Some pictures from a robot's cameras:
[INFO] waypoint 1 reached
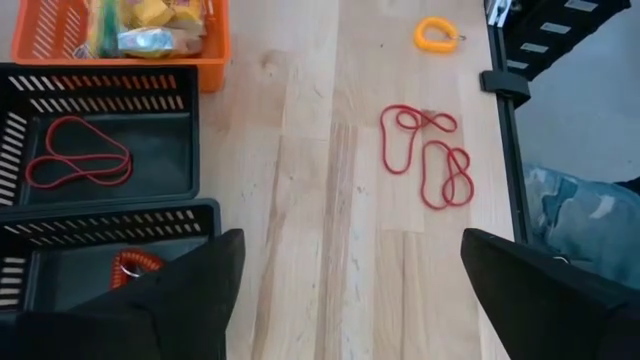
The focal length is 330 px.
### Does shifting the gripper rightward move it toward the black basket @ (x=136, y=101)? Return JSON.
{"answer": false}

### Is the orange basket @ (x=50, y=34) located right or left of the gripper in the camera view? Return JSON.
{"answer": "left"}

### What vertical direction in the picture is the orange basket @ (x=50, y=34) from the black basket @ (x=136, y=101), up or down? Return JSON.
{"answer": "up"}

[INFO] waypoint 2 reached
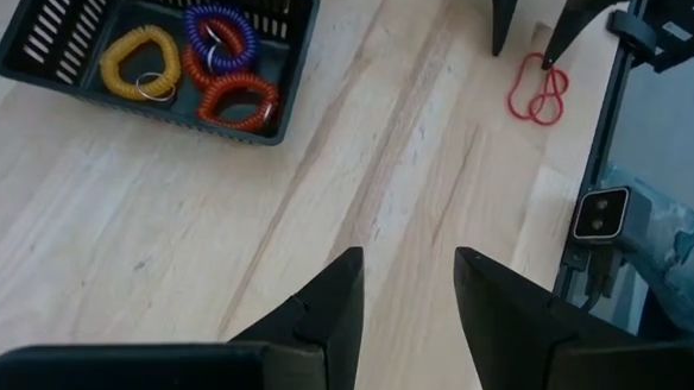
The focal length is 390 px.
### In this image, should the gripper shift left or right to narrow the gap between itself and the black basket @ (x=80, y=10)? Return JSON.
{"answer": "left"}

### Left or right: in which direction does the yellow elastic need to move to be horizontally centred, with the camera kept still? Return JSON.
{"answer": "right"}

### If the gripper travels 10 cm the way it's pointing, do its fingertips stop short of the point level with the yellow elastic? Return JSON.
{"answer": true}

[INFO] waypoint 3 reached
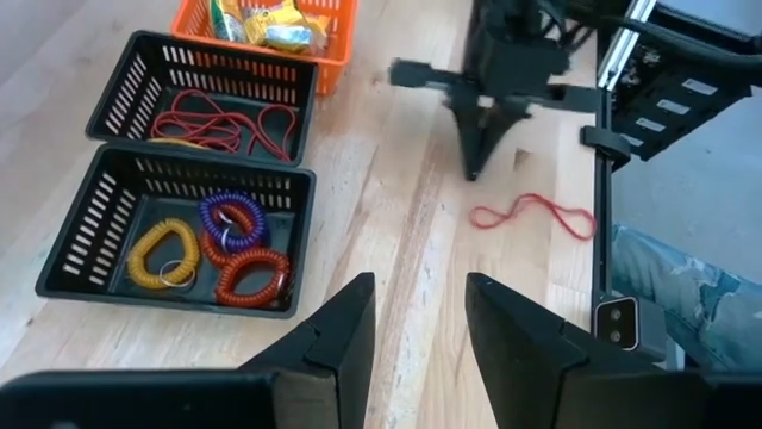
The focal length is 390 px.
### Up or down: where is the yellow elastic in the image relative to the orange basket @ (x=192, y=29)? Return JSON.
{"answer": "down"}

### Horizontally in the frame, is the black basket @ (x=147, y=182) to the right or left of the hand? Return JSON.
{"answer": "left"}

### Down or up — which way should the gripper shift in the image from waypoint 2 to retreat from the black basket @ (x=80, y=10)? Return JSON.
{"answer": "down"}

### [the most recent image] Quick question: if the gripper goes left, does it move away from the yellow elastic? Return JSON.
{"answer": false}

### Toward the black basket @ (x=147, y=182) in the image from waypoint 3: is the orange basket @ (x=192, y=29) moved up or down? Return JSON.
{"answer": "down"}

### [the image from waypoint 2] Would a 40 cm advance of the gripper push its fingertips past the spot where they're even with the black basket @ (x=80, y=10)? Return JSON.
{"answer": true}

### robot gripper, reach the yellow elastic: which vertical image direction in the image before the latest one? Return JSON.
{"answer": "up"}

